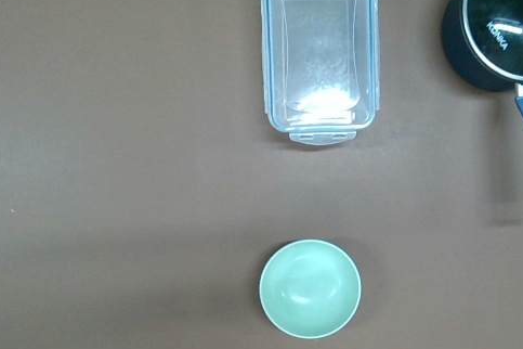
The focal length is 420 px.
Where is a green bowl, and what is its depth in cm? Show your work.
Location: (310, 288)
Edges: (260, 289), (361, 289)
Apparent size = 361 - 260 = 101 px
Physical size ≈ 13.6 cm
Depth = focal length · physical size / apparent size = 420 · 13.6 / 101 = 56.6 cm
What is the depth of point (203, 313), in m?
0.604
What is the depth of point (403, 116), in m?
0.578
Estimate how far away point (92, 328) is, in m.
0.601
